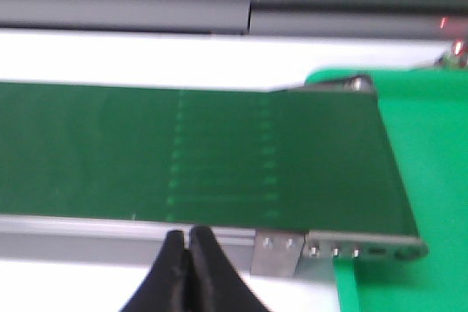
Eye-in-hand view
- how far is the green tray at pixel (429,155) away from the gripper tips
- About 38.9cm.
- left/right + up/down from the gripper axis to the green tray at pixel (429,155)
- The alignment correction needed for the green tray at pixel (429,155) in the end effector's frame is 23.3cm right and 8.9cm down.
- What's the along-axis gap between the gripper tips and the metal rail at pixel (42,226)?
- 17.4cm from the fingertips.
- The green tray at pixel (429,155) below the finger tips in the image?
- No.
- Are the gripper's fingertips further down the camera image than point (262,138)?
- Yes.
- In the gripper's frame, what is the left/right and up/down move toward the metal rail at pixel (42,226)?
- It's 10.9cm left and 9.5cm down in the gripper's frame.
